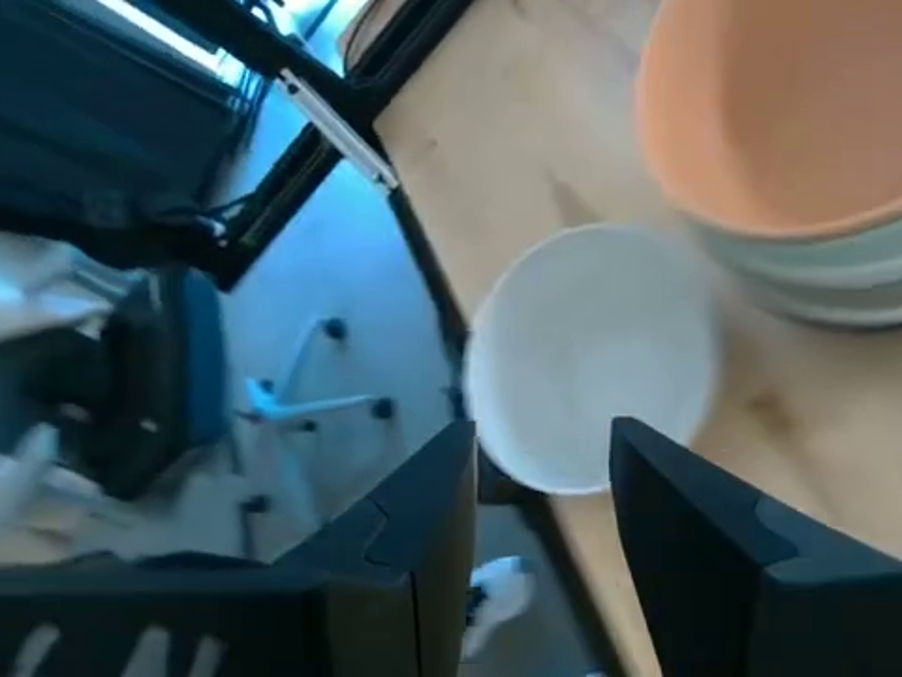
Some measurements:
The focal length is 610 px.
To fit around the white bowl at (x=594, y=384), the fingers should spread 14.6 centimeters.
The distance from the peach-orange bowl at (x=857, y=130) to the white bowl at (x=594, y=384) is 20.2 centimeters.
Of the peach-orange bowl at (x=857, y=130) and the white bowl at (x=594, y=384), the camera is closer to the peach-orange bowl.
